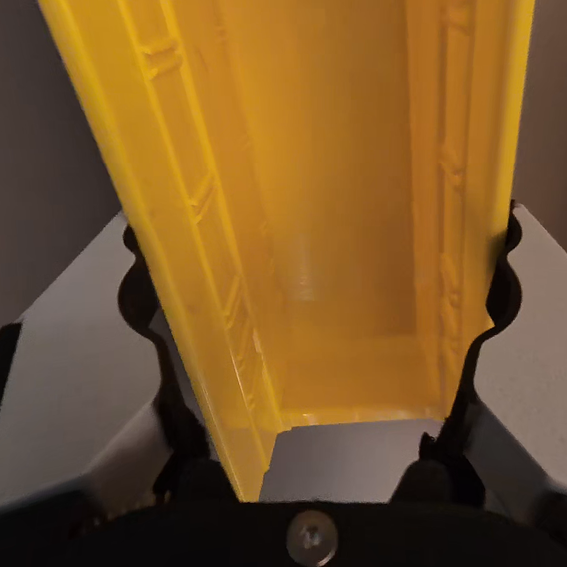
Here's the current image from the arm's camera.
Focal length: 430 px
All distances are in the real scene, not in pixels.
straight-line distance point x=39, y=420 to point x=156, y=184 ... 2.7 inches.
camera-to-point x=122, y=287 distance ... 3.9 inches.
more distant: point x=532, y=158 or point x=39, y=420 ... Point x=532, y=158.
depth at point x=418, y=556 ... 2.0 inches.
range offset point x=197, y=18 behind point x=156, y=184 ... 1.0 inches.
